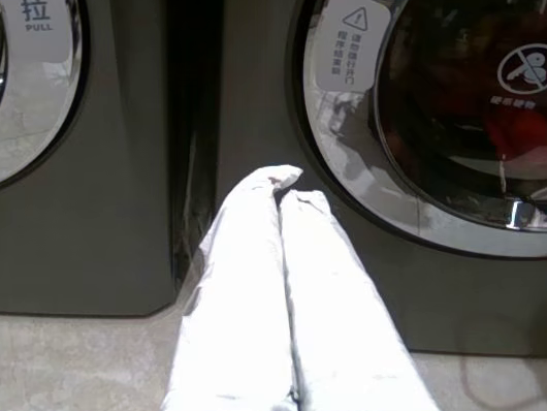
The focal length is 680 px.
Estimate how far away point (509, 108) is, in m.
0.637
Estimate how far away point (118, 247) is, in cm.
91.0
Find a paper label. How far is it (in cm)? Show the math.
Position in the image: (354, 21)
Endpoints: (315, 35), (379, 52)
Size in the image = sqrt((379 - 315)^2 + (52 - 35)^2) = 66 px
True size: about 5.7 cm
Depth = focal length * true size / size in the image = 680 * 5.7 / 66 = 58.7 cm
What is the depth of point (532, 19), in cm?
55.4
